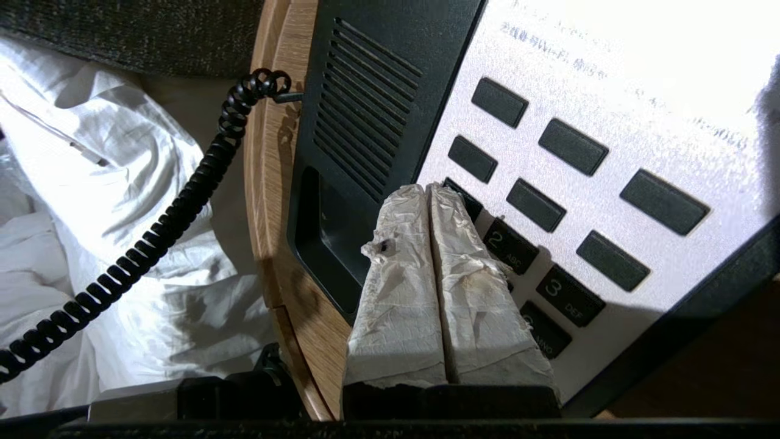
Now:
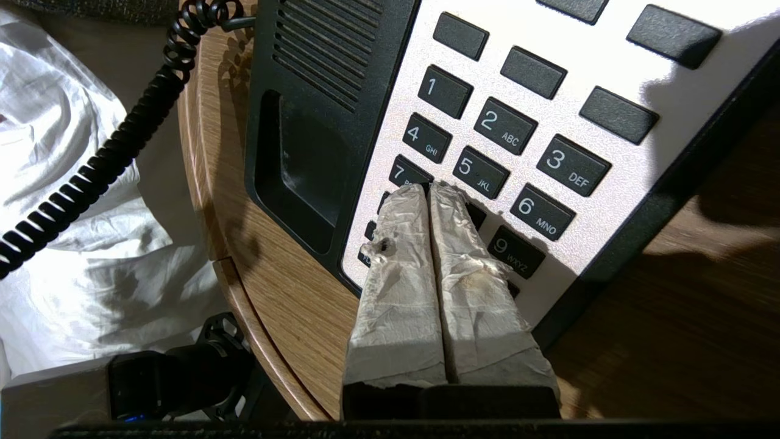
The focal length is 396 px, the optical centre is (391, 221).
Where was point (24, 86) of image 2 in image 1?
[124, 135]
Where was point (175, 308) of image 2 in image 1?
[237, 332]
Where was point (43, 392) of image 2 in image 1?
[121, 410]
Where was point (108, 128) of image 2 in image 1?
[188, 170]
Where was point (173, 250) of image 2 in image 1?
[237, 279]
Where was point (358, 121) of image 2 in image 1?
hidden
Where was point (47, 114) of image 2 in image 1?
[140, 159]
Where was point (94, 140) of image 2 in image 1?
[176, 180]
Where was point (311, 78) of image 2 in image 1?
[356, 169]
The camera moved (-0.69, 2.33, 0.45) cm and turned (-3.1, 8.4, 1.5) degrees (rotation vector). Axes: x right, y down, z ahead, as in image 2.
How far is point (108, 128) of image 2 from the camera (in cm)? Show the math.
Match in image 1: (188, 170)
Lens distortion: small
With the camera's turn undone = (188, 170) rotated by (3.1, -8.4, -1.5) degrees = (104, 149)
Shift in y = 149 - 128 = 21 px
Pixels from centre = 149 - 221 = -72 px
Depth = (focal length * move down - pixels from centre * move ahead) / shift = (396 * 2.33 - (-72) * 0.45) / 21 = (922.68 - (-32.4)) / 21 = 955.08 / 21 = 45.5 cm
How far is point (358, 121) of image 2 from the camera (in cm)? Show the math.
Match in image 1: hidden, so can't triangulate
Depth by eye ≈ 13.2 cm
